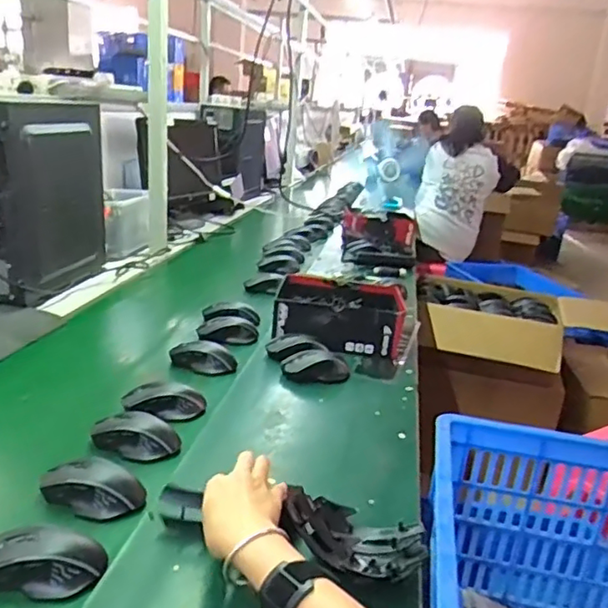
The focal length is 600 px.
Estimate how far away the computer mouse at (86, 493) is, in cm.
68.2
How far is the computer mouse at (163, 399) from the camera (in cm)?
89.2
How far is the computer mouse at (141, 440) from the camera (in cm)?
79.9
